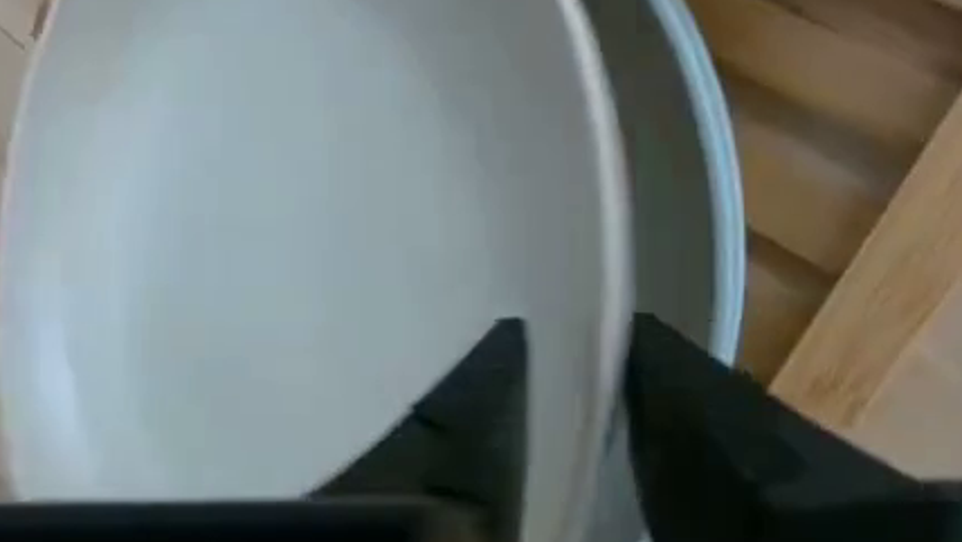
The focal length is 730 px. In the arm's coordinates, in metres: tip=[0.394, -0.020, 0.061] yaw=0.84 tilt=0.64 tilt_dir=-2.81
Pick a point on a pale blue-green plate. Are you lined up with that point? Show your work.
Pale blue-green plate: pixel (684, 246)
Where the gripper would land if it went straight down: (691, 301)
Gap right in the picture ≈ -0.003 m
Gap up in the picture ≈ 0.011 m
Picture right, in the arm's axes = (cos(yaw), sin(yaw)) = (cos(0.84), sin(0.84)) = (0.667, 0.745)
Picture up, in the arm's axes = (-sin(yaw), cos(yaw)) = (-0.745, 0.667)
Move = gap right * picture right + gap up * picture up = -0.003 * (0.667, 0.745) + 0.011 * (-0.745, 0.667) = (-0.010, 0.005) m
Target = tip + move = (0.394, -0.020) + (-0.010, 0.005) = (0.384, -0.015) m
Distance to move = sqrt((-0.010)^2 + 0.005^2) = 0.011 m
Lined up (within 0.02 m)? 0.011 < 0.02, so yes
